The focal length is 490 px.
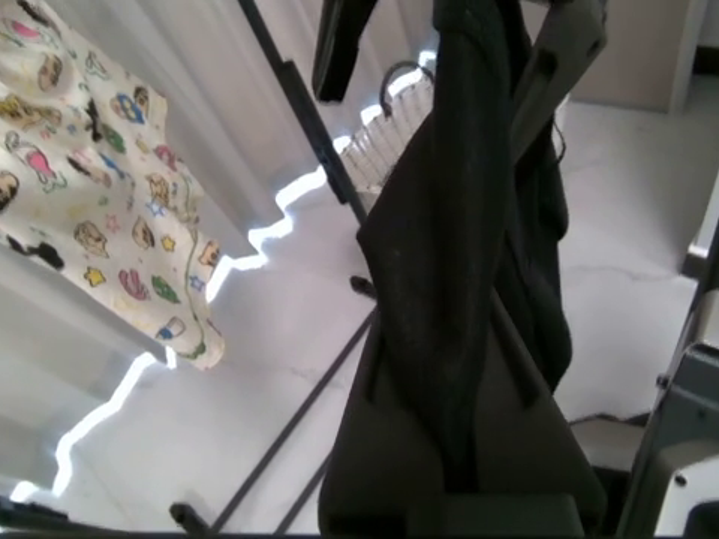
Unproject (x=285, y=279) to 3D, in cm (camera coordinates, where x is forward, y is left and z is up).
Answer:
(153.5, 22.6, -3.1)

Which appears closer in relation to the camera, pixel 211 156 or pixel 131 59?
pixel 131 59

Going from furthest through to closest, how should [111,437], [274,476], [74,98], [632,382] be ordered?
[111,437] > [274,476] > [632,382] > [74,98]

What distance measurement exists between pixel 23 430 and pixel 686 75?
6.534 feet

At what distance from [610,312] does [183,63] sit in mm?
1222

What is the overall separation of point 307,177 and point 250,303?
53.6cm

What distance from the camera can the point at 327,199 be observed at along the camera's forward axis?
5.557ft

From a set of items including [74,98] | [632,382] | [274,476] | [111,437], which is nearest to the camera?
[74,98]

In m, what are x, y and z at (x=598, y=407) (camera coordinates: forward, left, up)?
(1.013, -0.515, -0.299)

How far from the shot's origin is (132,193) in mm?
674

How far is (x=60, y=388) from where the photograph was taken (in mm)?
1238

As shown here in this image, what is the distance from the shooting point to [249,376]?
1364 millimetres

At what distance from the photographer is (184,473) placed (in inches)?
49.19

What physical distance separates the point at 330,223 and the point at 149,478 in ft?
2.91

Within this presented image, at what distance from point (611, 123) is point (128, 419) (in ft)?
5.53

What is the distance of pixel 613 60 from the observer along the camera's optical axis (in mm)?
1435

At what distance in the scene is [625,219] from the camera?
126.0cm

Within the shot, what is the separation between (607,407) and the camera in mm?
1007

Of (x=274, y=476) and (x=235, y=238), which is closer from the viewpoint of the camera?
(x=274, y=476)

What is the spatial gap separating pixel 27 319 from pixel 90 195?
0.77m

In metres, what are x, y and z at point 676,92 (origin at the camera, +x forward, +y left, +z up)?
(1.382, -0.942, 0.528)

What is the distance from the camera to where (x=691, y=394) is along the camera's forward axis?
0.36m
